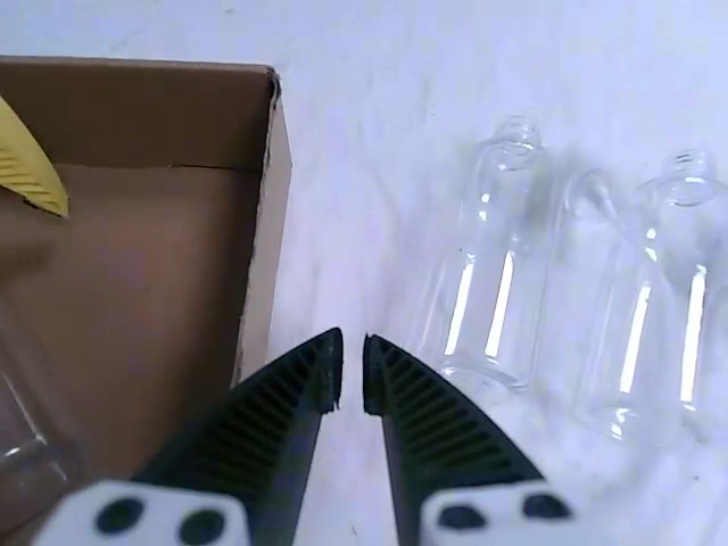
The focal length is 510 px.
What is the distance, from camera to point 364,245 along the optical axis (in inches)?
8.20

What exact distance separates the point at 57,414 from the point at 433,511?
0.179 meters

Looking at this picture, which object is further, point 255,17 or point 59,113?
point 255,17

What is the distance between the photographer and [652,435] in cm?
18.1

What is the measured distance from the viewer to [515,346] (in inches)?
7.59

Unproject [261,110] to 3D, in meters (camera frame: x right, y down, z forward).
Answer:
(-0.041, -0.059, 0.185)

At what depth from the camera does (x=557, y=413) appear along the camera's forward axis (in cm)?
18.3

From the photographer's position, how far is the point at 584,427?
181 millimetres

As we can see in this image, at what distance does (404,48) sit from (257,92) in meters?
0.115

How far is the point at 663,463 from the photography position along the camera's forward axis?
178mm

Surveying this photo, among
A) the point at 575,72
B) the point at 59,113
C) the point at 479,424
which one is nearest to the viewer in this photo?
the point at 479,424

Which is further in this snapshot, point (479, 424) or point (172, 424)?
point (172, 424)

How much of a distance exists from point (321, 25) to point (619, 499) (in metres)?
0.250

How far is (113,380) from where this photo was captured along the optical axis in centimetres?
20.1

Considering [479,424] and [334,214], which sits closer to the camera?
[479,424]

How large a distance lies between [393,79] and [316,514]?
0.640 feet

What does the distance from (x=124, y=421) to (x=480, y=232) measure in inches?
6.26

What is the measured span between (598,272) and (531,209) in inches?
1.48

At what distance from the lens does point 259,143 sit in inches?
8.00

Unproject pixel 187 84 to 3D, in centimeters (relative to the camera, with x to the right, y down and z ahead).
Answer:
(-6.3, -6.4, 17.5)

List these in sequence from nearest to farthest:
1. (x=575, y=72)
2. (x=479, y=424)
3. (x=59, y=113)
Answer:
(x=479, y=424), (x=59, y=113), (x=575, y=72)

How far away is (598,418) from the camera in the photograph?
183mm

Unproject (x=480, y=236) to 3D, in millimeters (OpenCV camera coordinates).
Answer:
(44, -16, 213)
